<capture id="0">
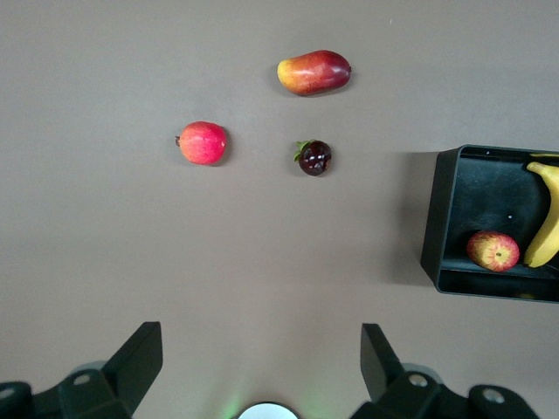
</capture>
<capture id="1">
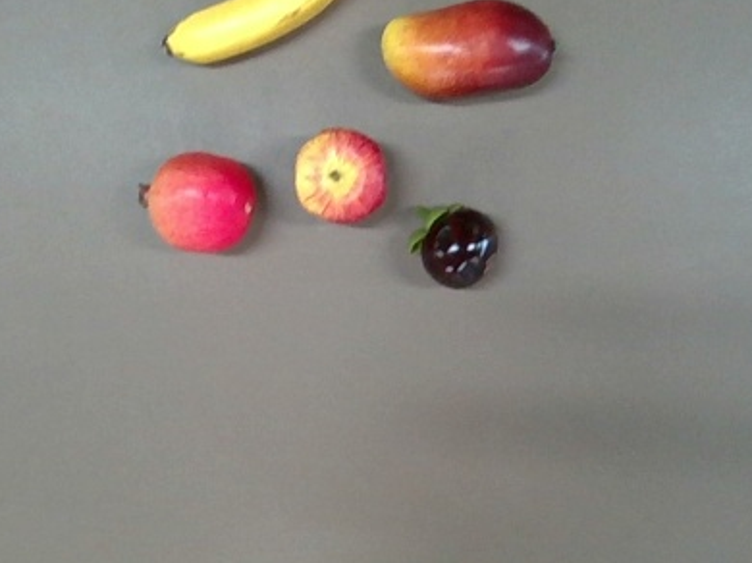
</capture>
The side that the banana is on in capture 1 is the left.
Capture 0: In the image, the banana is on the right.
